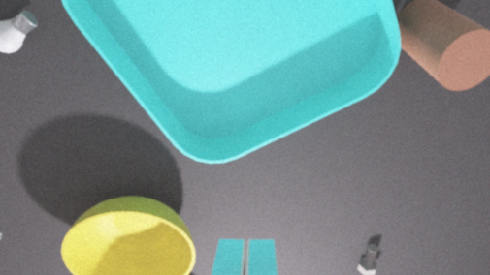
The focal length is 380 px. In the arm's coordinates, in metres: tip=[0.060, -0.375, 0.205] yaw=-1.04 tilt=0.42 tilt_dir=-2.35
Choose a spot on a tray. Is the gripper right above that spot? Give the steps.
Tray: at (235, 32)
Spot straight below the gripper: (221, 20)
Gap right in the image: about 0.012 m
Gap up in the image: about -0.011 m
Image right, in the arm's axes = (cos(yaw), sin(yaw)) = (cos(-1.04), sin(-1.04)) = (0.506, -0.862)
Image up, in the arm's axes = (-sin(yaw), cos(yaw)) = (0.862, 0.506)
Move = gap right * image right + gap up * image up = 0.012 * (0.506, -0.862) + (-0.011) * (0.862, 0.506) = (-0.003, -0.016) m
Goal = tip + move = (0.060, -0.375) + (-0.003, -0.016) = (0.057, -0.391) m
Length of the move = sqrt((-0.003)^2 + (-0.016)^2) = 0.016 m
Lined up (within 0.02 m)? 0.016 < 0.02, so yes
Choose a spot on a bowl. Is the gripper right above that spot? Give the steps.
Bowl: at (129, 246)
Spot straight below the gripper: (221, 20)
Gap right in the image: about -0.132 m
Gap up in the image: about -0.280 m
Image right, in the arm's axes = (cos(yaw), sin(yaw)) = (cos(-1.04), sin(-1.04)) = (0.506, -0.862)
Image up, in the arm's axes = (-sin(yaw), cos(yaw)) = (0.862, 0.506)
Move = gap right * image right + gap up * image up = -0.132 * (0.506, -0.862) + (-0.280) * (0.862, 0.506) = (-0.308, -0.028) m
Goal = tip + move = (0.060, -0.375) + (-0.308, -0.028) = (-0.248, -0.403) m
Length of the move = sqrt((-0.308)^2 + (-0.028)^2) = 0.309 m
Lined up (within 0.02 m)? 0.309 >= 0.02, so no
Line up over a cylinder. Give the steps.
Cylinder: at (447, 44)
Spot straight below the gripper: (221, 20)
Gap right in the image: about 0.167 m
Gap up in the image: about 0.005 m (measured in the arm's xy plane; from this camera angle, the point appears below the landing spot)
Image right, in the arm's axes = (cos(yaw), sin(yaw)) = (cos(-1.04), sin(-1.04)) = (0.506, -0.862)
Image up, in the arm's axes = (-sin(yaw), cos(yaw)) = (0.862, 0.506)
Move = gap right * image right + gap up * image up = 0.167 * (0.506, -0.862) + 0.005 * (0.862, 0.506) = (0.089, -0.141) m
Goal = tip + move = (0.060, -0.375) + (0.089, -0.141) = (0.149, -0.516) m
Length of the move = sqrt(0.089^2 + (-0.141)^2) = 0.167 m
Lined up to begin with (within 0.02 m)? 0.167 >= 0.02, so no
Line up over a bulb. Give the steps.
Bulb: at (11, 32)
Spot straight below the gripper: (221, 20)
Gap right in the image: about -0.169 m
Gap up in the image: about -0.002 m
Image right, in the arm's axes = (cos(yaw), sin(yaw)) = (cos(-1.04), sin(-1.04)) = (0.506, -0.862)
Image up, in the arm's axes = (-sin(yaw), cos(yaw)) = (0.862, 0.506)
Move = gap right * image right + gap up * image up = -0.169 * (0.506, -0.862) + (-0.002) * (0.862, 0.506) = (-0.087, 0.145) m
Goal = tip + move = (0.060, -0.375) + (-0.087, 0.145) = (-0.027, -0.230) m
Length of the move = sqrt((-0.087)^2 + 0.145^2) = 0.169 m
Lined up to begin with (within 0.02 m)? 0.169 >= 0.02, so no
